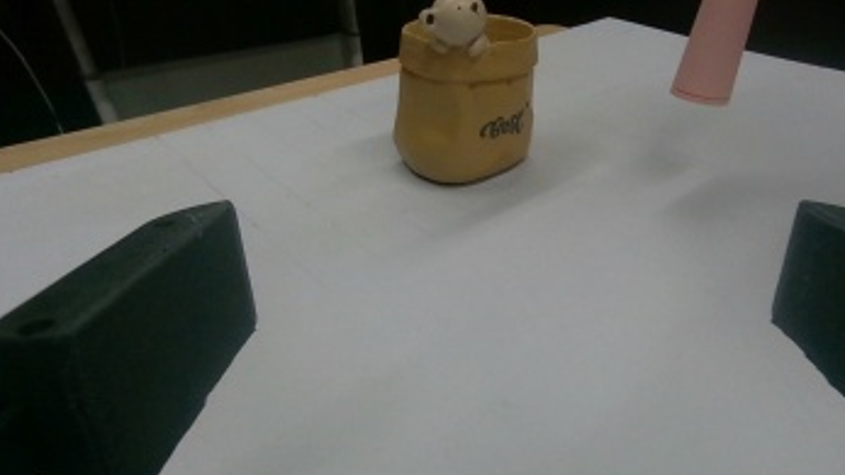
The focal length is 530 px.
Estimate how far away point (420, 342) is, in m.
0.20
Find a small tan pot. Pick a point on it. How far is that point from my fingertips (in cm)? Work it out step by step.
Where the fingertips would meet: at (511, 231), depth ≈ 10.8 cm
Small tan pot: at (463, 101), depth ≈ 27.7 cm
Ahead = object depth - fingertip depth = 27.7 - 10.8 = 16.9 cm
Right of the fingertips ≈ -1.8 cm
Down from the fingertips ≈ -7.6 cm
Total distance = √(ahead² + right² + down²) = √(16.9² + (-1.8)² + (-7.6)²) = 18.6 cm
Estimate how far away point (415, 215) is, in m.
0.28
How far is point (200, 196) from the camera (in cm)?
29.1
